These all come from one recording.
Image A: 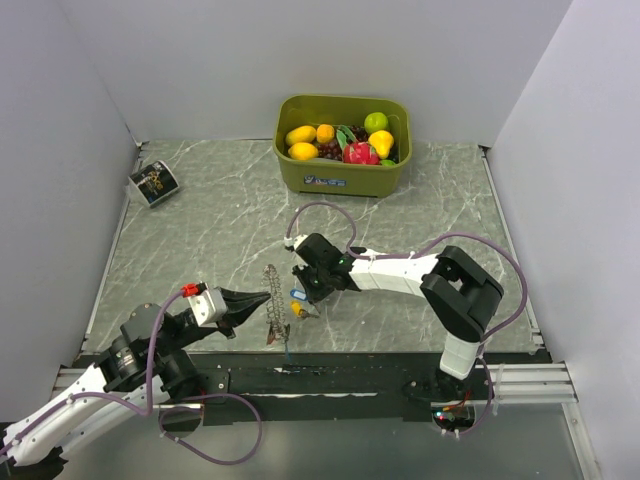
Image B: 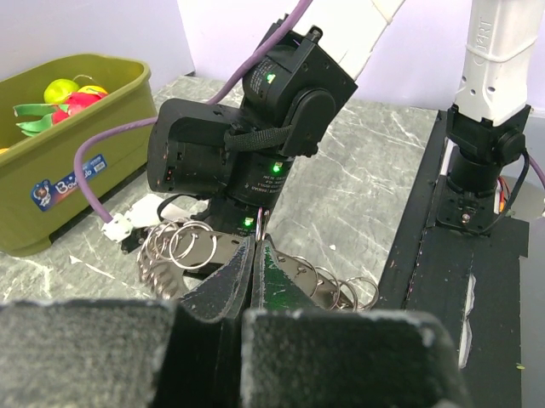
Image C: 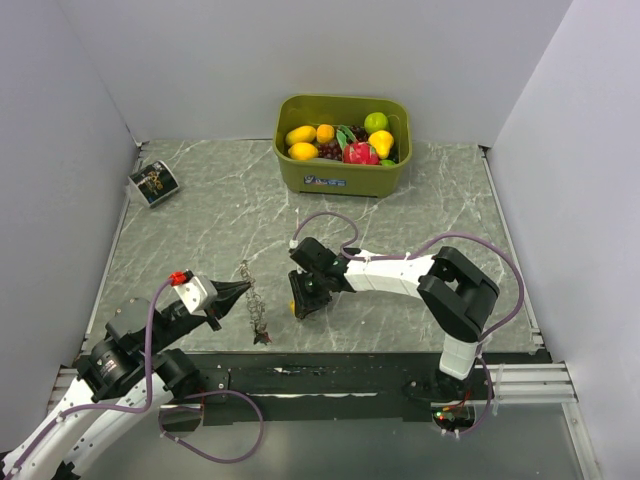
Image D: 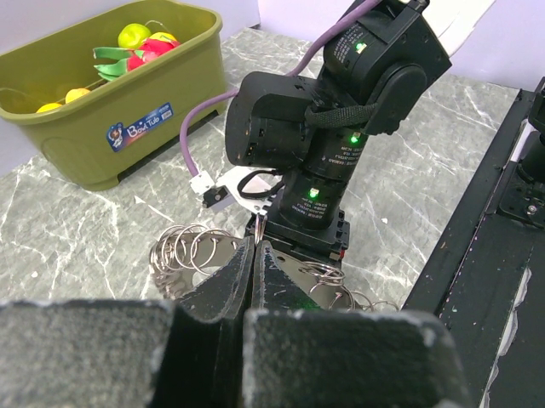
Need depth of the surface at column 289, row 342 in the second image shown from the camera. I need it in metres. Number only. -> 0.032
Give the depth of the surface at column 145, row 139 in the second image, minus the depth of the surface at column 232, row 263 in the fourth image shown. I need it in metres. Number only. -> 0.495
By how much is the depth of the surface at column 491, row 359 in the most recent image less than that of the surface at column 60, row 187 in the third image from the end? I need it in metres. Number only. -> 0.155
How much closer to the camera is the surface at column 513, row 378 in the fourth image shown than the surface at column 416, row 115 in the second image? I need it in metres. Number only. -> 0.359
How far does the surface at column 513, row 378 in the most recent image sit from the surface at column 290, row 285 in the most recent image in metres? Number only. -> 0.363
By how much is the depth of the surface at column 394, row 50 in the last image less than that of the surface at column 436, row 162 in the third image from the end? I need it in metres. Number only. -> 0.361
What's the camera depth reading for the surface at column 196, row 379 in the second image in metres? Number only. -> 0.048
